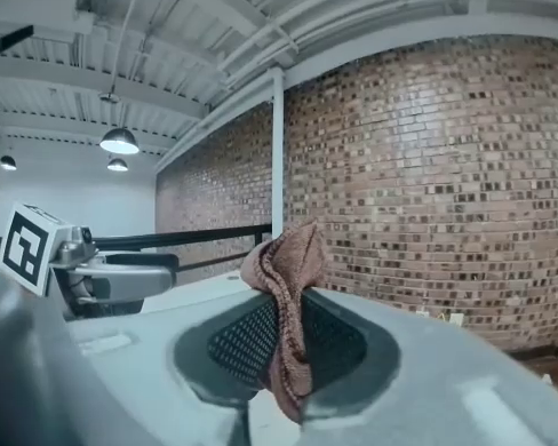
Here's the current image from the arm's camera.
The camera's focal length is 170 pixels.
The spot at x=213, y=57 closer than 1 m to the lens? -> no
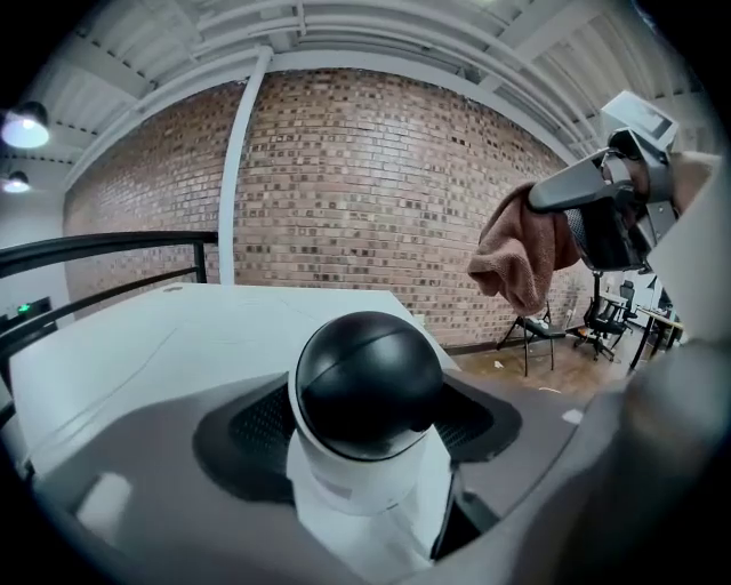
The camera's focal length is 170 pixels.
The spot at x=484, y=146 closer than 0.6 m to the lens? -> no
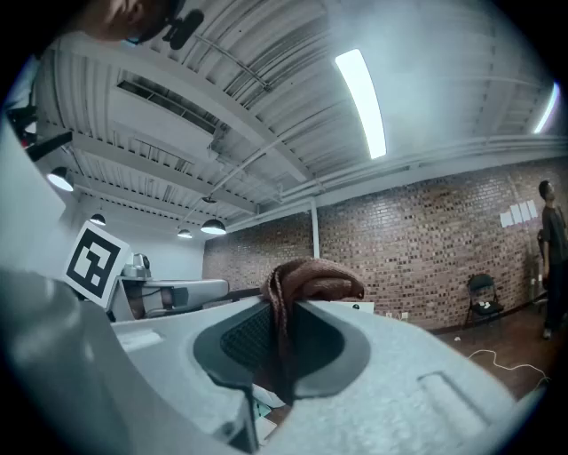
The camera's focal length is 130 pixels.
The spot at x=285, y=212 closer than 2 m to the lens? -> no
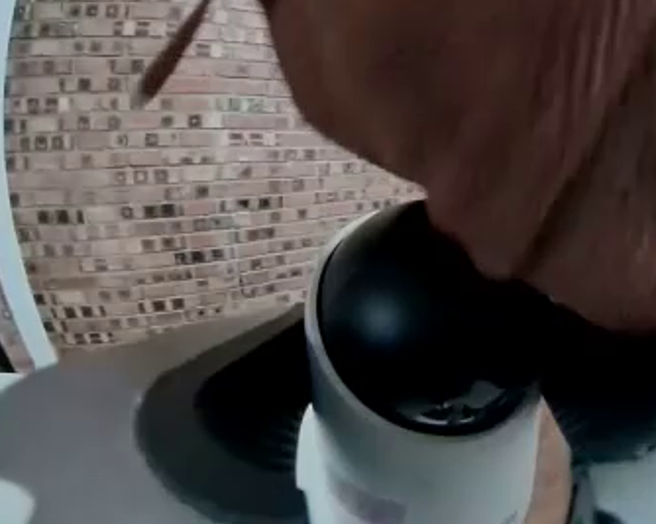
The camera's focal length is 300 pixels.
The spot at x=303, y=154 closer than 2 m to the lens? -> yes
